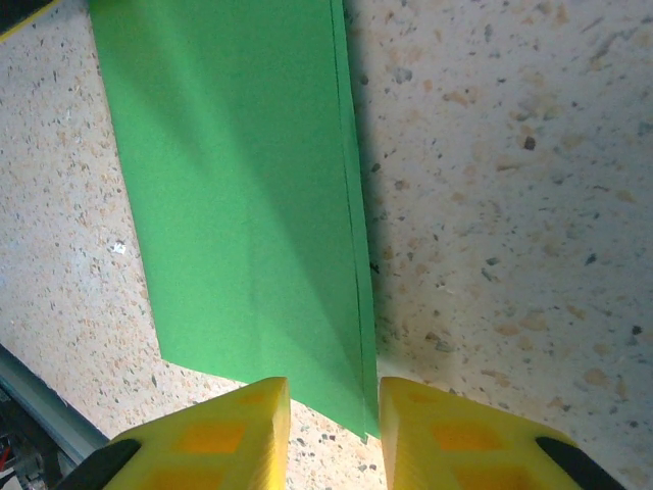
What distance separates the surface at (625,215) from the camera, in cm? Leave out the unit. 6.3
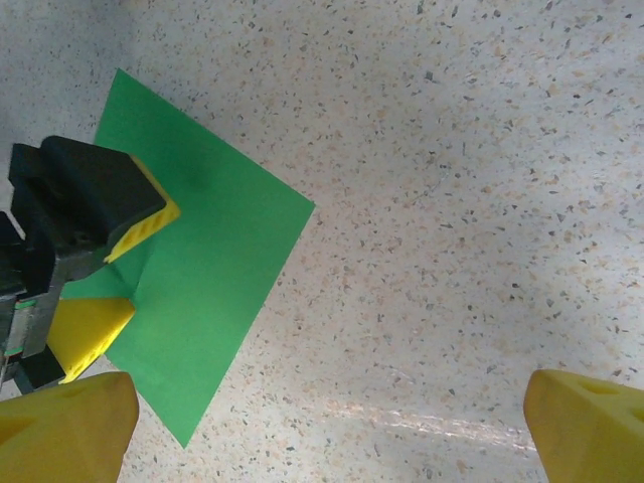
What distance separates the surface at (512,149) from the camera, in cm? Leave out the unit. 16.3
